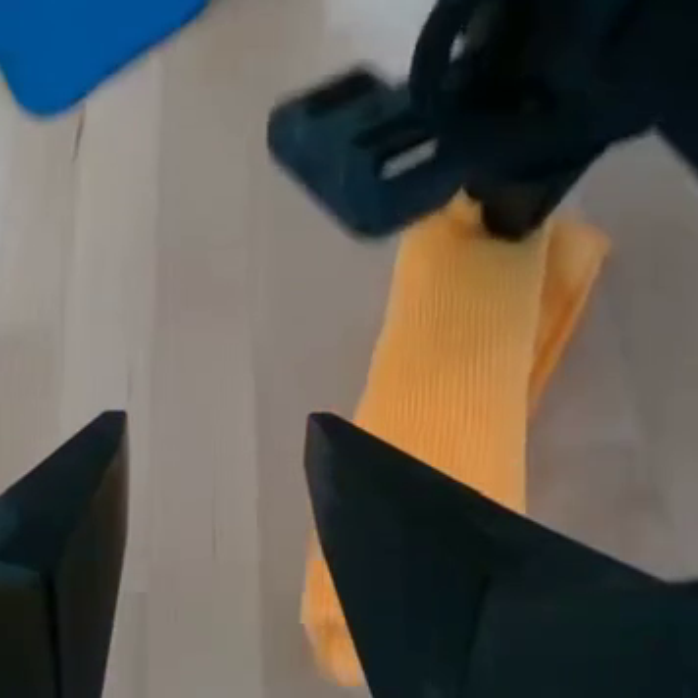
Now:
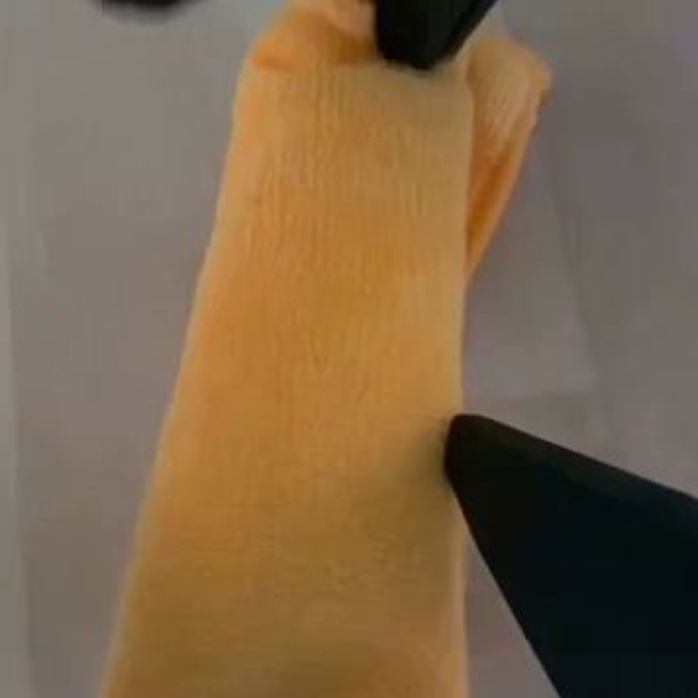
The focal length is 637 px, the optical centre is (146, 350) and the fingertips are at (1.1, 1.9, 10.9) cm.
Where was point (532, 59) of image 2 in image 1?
[597, 233]
